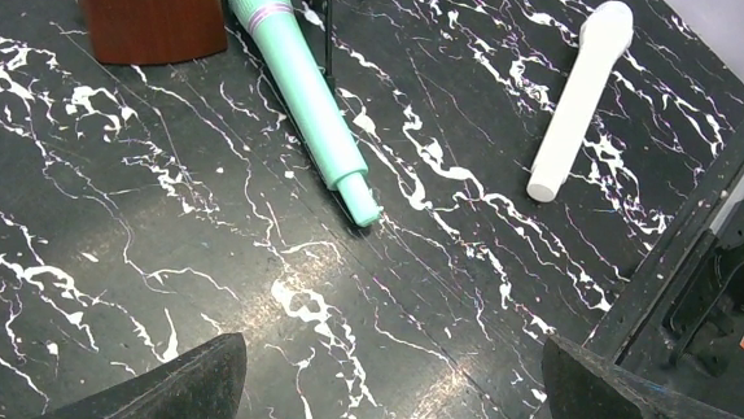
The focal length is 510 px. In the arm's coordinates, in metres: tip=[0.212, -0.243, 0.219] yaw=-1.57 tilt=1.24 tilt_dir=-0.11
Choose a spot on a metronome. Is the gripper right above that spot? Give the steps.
Metronome: at (148, 9)
Where the gripper would land: (296, 414)
Error right in the picture ≈ -0.123 m
Error up in the picture ≈ 0.248 m
Picture right, in the arm's axes = (cos(yaw), sin(yaw)) = (cos(-1.57), sin(-1.57)) = (0.001, -1.000)
Picture up, in the arm's axes = (-sin(yaw), cos(yaw)) = (1.000, 0.001)
Move = error right × picture right + error up × picture up = -0.123 × (0.001, -1.000) + 0.248 × (1.000, 0.001) = (0.248, 0.123) m
Goal = tip + move = (0.212, -0.243) + (0.248, 0.123) = (0.460, -0.120) m
Distance to move = √(0.248² + 0.123²) = 0.277 m
Lined up (within 0.02 m)? 0.277 ≥ 0.02, so no
